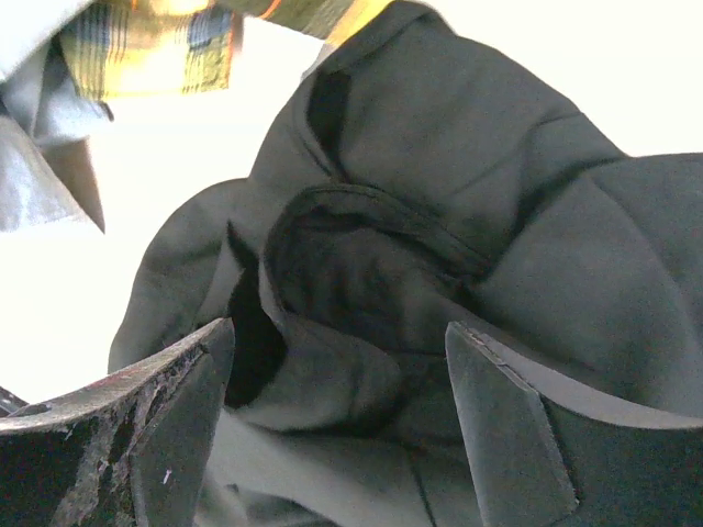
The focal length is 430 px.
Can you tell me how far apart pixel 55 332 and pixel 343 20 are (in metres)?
0.331

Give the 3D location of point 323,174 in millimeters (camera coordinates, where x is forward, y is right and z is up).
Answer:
(210, -14, 45)

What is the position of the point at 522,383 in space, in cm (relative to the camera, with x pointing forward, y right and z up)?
(8.9, 3.6, -2.4)

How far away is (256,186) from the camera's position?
0.230 meters

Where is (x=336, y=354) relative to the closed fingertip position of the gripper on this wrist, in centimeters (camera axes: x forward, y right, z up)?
(2.1, -0.2, -1.4)

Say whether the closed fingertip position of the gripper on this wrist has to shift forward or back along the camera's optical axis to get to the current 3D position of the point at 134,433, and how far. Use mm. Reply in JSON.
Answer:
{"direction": "back", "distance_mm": 69}

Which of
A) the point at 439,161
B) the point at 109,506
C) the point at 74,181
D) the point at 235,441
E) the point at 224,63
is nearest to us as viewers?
the point at 109,506

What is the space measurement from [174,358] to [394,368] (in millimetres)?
108

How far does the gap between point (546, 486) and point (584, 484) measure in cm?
1.3

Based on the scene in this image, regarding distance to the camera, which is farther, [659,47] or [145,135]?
[145,135]

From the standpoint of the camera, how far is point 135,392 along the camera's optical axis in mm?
84

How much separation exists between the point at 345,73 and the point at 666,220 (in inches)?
6.35

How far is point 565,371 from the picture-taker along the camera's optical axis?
18.3cm

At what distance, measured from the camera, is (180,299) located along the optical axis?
0.251m

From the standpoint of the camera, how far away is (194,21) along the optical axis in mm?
250

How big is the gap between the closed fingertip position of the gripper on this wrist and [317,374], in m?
0.026

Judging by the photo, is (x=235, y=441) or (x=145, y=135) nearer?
(x=235, y=441)

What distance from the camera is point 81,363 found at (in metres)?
0.343

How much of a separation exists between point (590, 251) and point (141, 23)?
0.926 ft

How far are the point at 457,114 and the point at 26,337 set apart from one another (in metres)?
0.380

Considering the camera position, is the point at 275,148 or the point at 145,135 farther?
the point at 145,135

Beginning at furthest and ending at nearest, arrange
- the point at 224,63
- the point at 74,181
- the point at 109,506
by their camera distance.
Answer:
the point at 74,181
the point at 224,63
the point at 109,506

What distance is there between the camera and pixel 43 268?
333 mm

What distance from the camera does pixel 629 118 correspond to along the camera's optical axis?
0.684 feet

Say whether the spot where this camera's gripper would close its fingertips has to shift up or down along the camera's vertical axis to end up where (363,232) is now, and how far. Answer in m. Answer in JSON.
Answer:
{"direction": "up", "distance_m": 0.037}

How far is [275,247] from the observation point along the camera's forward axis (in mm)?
193

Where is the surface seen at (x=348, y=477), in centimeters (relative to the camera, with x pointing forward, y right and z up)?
(15.4, -0.1, -7.6)
